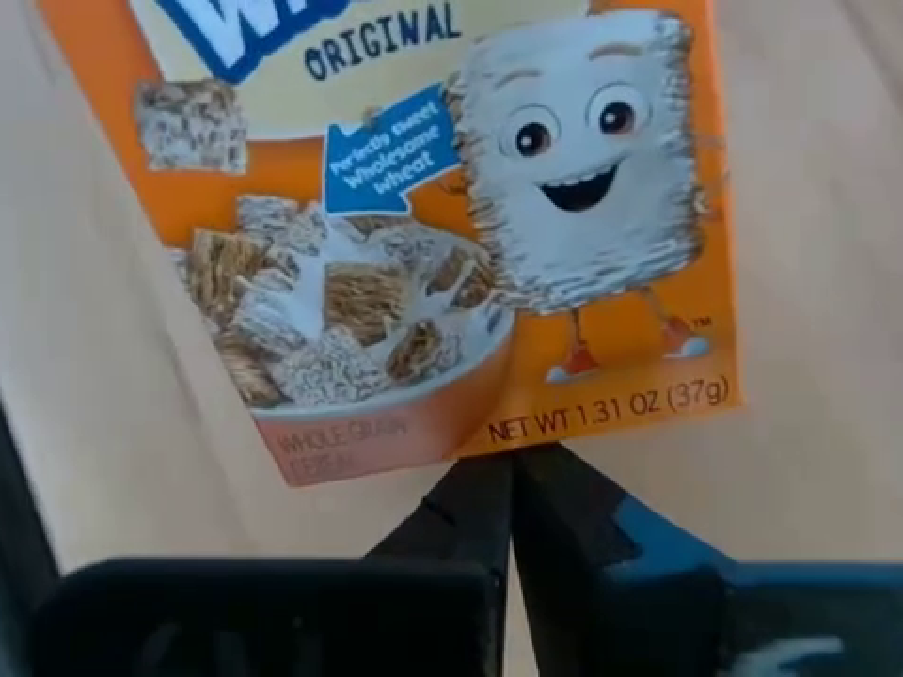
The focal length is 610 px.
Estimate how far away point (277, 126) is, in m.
0.075
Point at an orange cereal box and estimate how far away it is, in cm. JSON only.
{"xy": [427, 168], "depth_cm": 7.5}
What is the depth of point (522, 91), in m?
0.071
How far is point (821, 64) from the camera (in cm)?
12.6
